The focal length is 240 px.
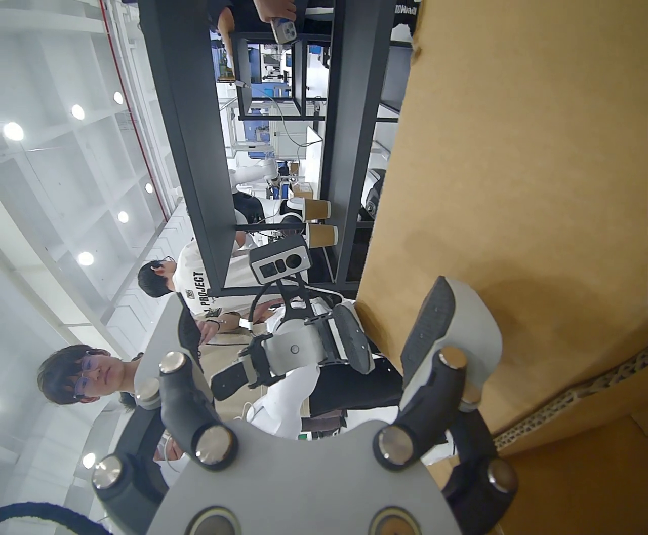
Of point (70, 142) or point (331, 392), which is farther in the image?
point (70, 142)

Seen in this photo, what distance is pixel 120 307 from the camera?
13.016 feet

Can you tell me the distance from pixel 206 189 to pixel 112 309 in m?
4.63

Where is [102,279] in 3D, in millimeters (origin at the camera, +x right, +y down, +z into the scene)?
(-3426, 126, 3916)

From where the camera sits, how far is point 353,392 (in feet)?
2.55

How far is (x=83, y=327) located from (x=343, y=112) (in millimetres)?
4539

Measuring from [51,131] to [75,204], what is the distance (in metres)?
0.98

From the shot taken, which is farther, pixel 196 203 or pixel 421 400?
pixel 196 203

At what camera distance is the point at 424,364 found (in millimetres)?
78

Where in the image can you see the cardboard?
(506, 177)

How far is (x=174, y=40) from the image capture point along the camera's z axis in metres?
0.35

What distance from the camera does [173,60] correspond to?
0.36 m

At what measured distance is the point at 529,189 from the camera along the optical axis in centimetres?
9.1

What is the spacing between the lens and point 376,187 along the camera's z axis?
4.022 feet

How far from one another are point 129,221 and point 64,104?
1.98m

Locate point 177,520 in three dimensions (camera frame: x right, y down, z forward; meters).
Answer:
(-0.026, 0.047, 0.044)

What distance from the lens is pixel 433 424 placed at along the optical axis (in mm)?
61

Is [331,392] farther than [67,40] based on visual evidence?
No
